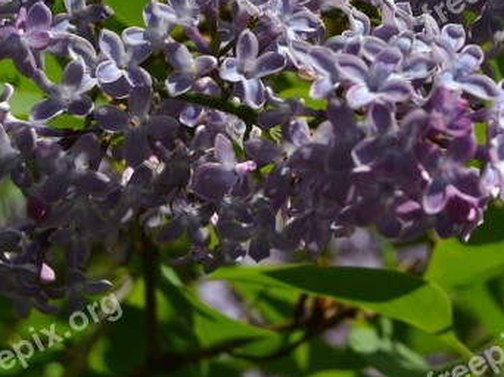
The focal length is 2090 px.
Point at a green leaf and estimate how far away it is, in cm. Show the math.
Location: (360, 292)
Edges: (218, 271), (448, 307)
Size in the image = √((448 - 218)² + (307 - 271)²) = 233 px
Physical size ≈ 5.2 cm
Depth = focal length · physical size / size in the image = 2090 · 5.2 / 233 = 46.6 cm
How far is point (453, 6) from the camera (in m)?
0.447
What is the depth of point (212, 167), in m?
0.420
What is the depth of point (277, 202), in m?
0.424
